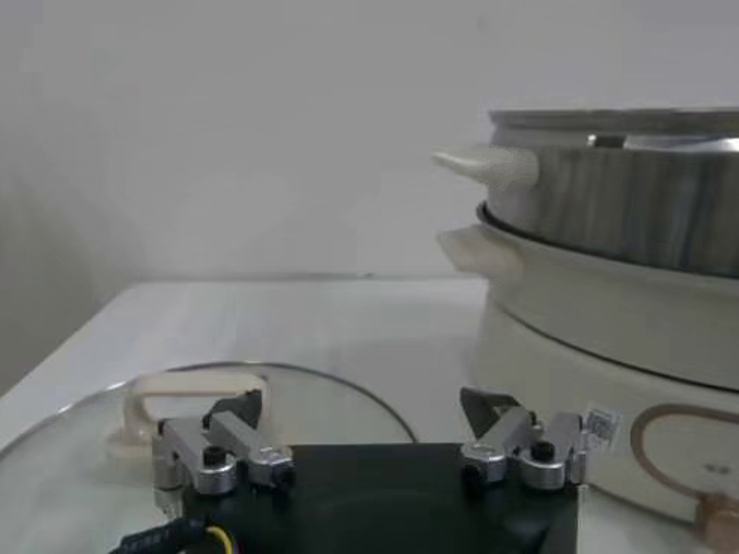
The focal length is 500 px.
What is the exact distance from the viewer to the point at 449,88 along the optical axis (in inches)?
24.46

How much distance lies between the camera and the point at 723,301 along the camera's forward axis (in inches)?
9.39

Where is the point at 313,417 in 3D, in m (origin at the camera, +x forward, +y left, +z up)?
(0.370, 0.043, -0.106)

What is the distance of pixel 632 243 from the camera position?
25.4 cm

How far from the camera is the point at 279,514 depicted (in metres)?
0.14

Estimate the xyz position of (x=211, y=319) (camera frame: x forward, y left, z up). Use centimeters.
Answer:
(54.7, 17.9, -4.8)

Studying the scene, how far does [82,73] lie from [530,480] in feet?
2.18

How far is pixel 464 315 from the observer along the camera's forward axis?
1.874 ft

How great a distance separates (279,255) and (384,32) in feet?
1.01

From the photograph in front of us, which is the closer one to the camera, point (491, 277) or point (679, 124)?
point (679, 124)

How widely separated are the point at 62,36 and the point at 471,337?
0.59 metres

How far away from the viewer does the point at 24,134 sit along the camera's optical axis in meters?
0.60

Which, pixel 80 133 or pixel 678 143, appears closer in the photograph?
pixel 678 143

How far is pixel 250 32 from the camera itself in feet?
1.91

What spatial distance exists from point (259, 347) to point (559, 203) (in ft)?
1.03

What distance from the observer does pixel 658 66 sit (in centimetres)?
63.1

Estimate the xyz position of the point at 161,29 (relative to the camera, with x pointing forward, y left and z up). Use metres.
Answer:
(0.574, 0.249, 0.295)

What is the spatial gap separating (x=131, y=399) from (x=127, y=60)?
1.569 feet

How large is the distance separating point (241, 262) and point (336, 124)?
0.22 m

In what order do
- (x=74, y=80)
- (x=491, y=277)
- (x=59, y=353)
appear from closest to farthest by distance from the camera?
(x=491, y=277) < (x=59, y=353) < (x=74, y=80)

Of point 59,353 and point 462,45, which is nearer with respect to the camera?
point 59,353

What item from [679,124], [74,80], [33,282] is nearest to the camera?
[679,124]

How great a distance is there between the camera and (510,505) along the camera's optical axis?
0.484 ft
